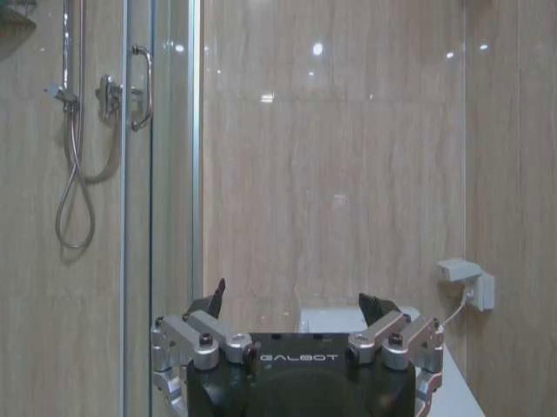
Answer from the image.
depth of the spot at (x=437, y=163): 114 cm
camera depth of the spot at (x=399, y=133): 114 cm
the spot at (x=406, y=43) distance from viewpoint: 115 cm
